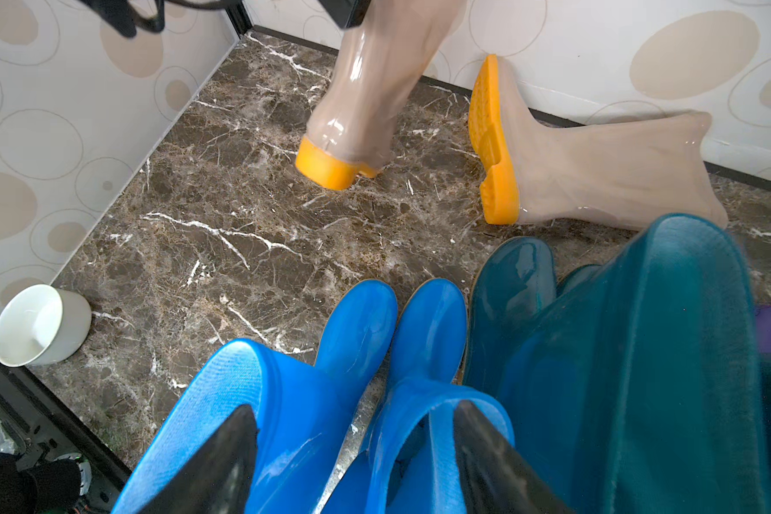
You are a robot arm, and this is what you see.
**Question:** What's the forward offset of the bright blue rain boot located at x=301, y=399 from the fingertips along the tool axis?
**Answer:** 5.7 cm

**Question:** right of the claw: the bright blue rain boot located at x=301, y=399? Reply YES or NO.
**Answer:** NO

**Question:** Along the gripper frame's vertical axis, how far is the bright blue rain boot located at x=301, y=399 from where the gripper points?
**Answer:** down: 6.5 cm

